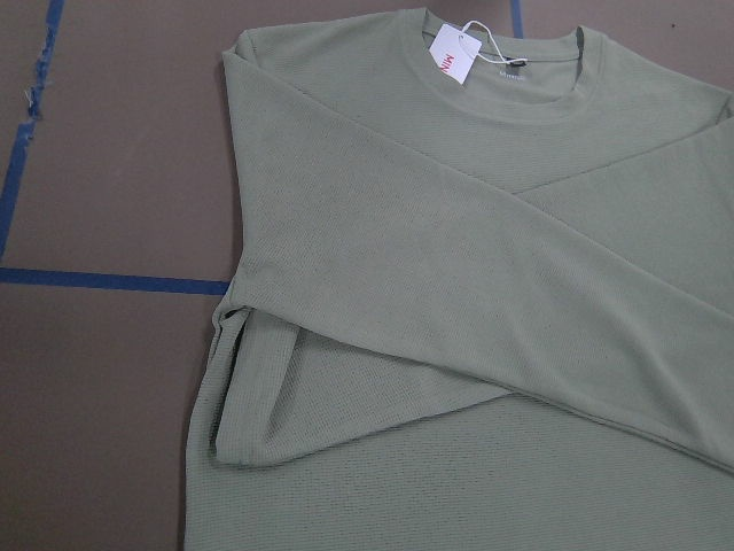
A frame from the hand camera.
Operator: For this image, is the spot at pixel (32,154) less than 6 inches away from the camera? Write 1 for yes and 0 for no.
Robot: 0
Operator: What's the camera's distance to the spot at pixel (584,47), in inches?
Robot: 20.5 inches
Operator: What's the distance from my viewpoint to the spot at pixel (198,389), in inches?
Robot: 13.6 inches
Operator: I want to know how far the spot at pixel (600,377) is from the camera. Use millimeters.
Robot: 404 millimeters
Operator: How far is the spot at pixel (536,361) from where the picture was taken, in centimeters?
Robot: 39.6 centimeters
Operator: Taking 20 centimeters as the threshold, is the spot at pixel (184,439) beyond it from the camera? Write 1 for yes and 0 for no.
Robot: 1
